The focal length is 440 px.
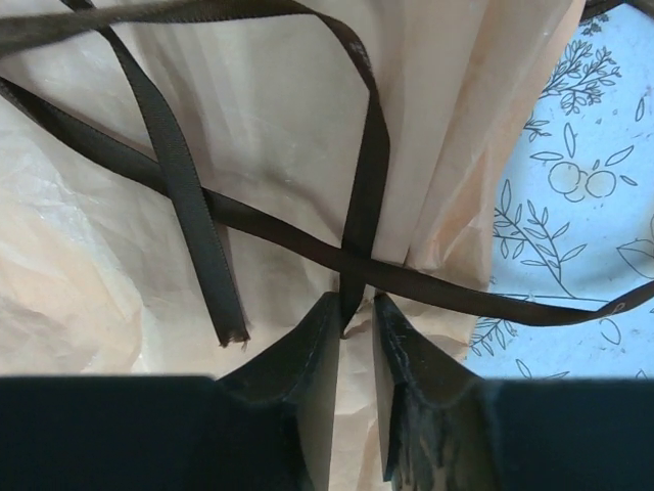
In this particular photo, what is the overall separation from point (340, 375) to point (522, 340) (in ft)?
0.21

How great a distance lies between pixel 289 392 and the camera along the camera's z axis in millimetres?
70

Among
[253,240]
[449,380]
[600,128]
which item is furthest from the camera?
[253,240]

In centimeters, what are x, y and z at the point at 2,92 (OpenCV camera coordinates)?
(-9.8, -4.6, 14.0)

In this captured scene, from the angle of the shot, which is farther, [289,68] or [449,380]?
[289,68]

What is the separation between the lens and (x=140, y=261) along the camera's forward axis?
0.15 meters

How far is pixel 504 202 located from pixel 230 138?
85 millimetres

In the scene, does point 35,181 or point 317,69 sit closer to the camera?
point 317,69

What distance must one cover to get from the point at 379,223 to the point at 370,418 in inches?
3.06

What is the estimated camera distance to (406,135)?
12.4 centimetres

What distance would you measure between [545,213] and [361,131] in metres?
0.06

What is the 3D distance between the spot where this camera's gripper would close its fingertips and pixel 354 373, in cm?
2.8

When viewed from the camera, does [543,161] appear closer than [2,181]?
Yes

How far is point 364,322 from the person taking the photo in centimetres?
14.9

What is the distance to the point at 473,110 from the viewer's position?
4.62 inches

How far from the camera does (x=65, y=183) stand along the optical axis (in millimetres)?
145

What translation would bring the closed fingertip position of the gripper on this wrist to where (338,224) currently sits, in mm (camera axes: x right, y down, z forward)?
(-6, -27, -12)

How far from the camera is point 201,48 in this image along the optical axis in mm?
128

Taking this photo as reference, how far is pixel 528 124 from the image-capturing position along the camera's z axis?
0.400 feet

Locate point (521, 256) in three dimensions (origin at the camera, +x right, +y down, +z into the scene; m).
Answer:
(0.061, 0.003, 0.135)

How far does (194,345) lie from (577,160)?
0.14 m

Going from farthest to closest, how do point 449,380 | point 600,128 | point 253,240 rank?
1. point 253,240
2. point 600,128
3. point 449,380

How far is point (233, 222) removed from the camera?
0.14 m

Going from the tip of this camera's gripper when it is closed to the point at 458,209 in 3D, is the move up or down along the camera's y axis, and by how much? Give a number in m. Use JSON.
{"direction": "up", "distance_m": 0.031}

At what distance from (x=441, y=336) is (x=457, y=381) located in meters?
0.07

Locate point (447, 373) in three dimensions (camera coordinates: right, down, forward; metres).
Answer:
(0.022, 0.023, 0.079)

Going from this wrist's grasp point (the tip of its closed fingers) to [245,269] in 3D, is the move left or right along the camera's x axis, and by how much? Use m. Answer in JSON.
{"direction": "left", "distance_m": 0.037}
